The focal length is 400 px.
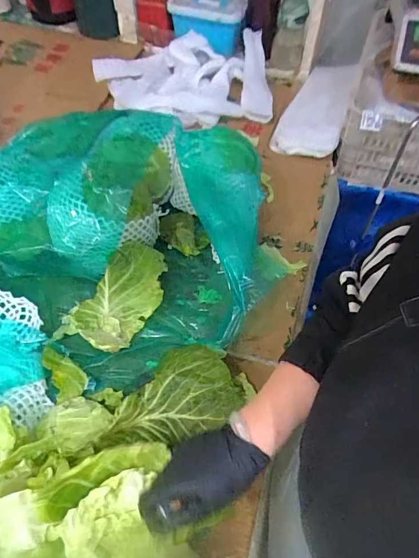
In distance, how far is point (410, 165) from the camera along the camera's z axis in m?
0.94

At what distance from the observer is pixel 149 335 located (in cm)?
63.5

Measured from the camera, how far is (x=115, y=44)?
3.926 ft

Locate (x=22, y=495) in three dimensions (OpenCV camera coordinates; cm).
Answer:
(-20.2, 23.5, 40.8)

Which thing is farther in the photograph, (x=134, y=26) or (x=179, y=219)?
(x=134, y=26)

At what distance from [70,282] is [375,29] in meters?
0.93

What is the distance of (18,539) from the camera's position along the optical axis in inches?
16.31

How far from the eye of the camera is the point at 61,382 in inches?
21.63

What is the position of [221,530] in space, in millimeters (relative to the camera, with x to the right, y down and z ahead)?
(15, 312, 461)

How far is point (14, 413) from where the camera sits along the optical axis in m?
0.52

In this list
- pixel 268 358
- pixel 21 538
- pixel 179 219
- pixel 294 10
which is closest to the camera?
pixel 21 538

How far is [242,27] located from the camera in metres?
1.13

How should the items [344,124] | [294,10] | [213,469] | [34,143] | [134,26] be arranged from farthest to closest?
[134,26], [294,10], [344,124], [34,143], [213,469]

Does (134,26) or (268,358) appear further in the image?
(134,26)

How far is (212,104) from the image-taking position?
1013mm

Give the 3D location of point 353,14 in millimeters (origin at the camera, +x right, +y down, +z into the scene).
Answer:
(391, -705, 1175)

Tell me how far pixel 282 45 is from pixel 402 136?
1.401 feet

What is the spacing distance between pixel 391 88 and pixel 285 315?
55.9 cm

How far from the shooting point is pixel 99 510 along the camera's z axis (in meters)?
0.45

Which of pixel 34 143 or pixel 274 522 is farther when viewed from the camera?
pixel 34 143

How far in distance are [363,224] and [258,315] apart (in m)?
0.52

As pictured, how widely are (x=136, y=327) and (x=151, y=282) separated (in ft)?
0.26

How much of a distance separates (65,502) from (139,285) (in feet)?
1.14
